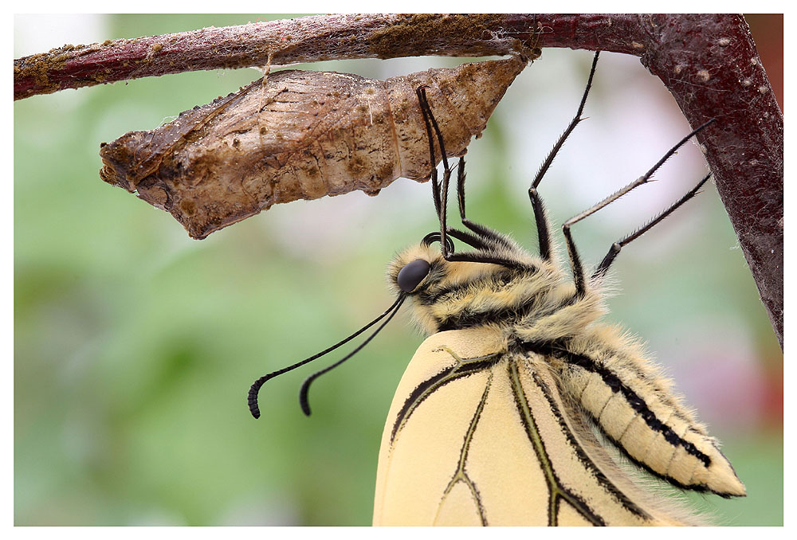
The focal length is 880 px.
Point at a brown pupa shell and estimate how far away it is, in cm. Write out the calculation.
Pixel: (300, 139)
Edges: (106, 181), (524, 66)
Span in the image = √((524 - 106)² + (181 - 66)²) = 434 px
Real span ≈ 2.9 cm
Distance = focal length · real span / span in the image = 880 · 2.9 / 434 = 5.9 cm
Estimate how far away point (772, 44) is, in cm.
6.9
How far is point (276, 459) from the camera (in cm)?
7.8
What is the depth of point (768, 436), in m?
0.077
